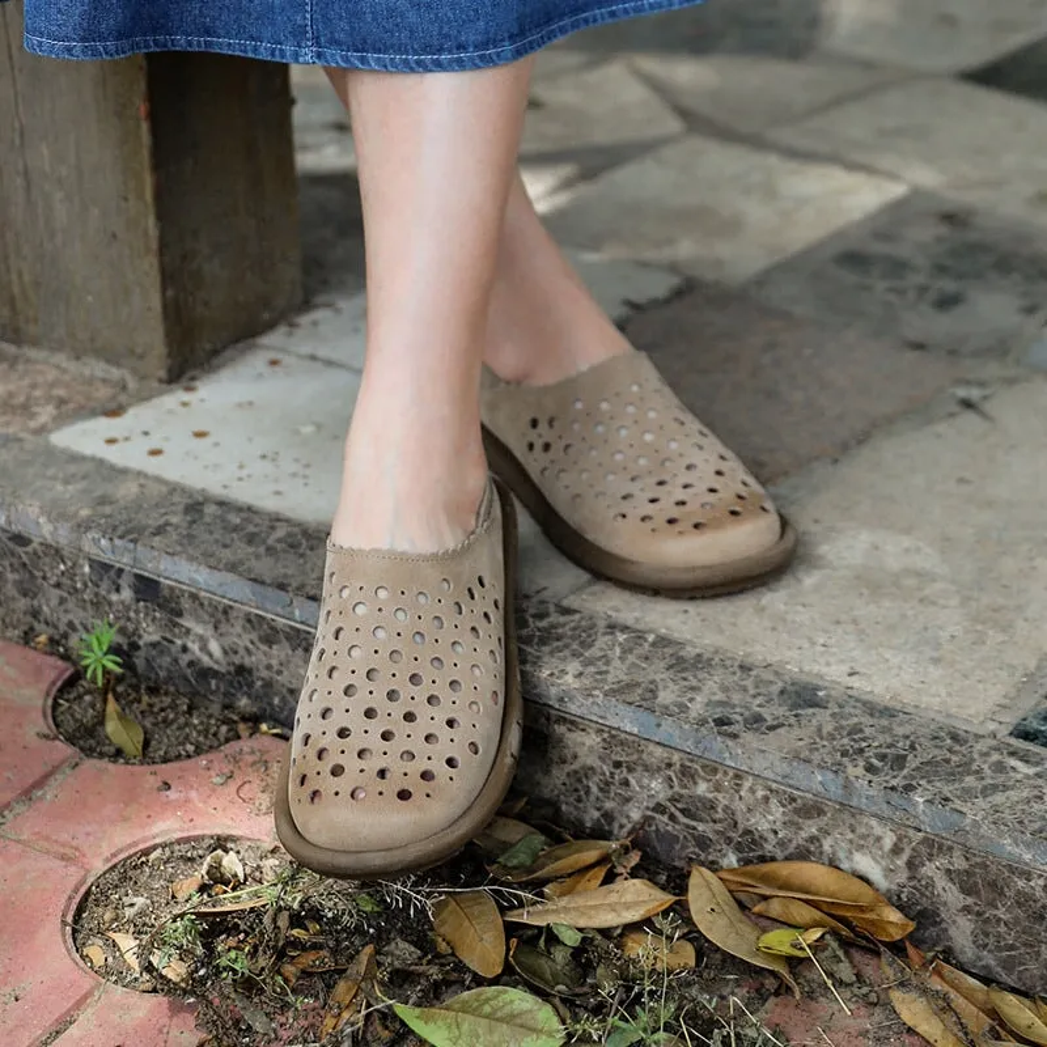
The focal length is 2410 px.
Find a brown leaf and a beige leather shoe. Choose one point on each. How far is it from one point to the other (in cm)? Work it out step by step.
Brown leaf: at (823, 893), depth ≈ 114.6 cm
Beige leather shoe: at (406, 706), depth ≈ 114.9 cm
Offset across the image ≈ 21.7 cm
Depth offset = 114.9 - 114.6 = 0.3 cm
Straight-line distance = sqrt(offset across the image^2 + depth offset^2) = sqrt(21.7^2 + 0.3^2) = 21.7 cm
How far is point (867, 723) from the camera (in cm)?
116.3
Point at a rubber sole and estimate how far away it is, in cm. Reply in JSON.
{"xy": [483, 798], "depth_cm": 114.2}
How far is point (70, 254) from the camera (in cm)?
151.8
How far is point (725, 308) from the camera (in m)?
1.65
